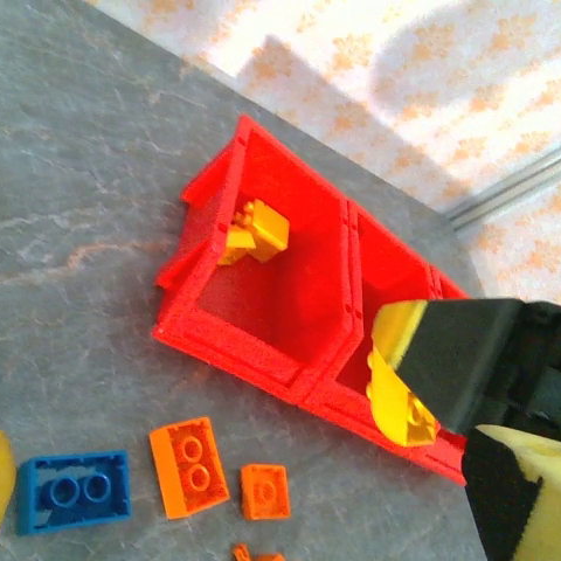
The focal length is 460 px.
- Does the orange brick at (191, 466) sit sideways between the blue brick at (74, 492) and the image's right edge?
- Yes
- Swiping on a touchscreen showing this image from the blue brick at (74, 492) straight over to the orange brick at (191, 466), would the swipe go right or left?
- Right
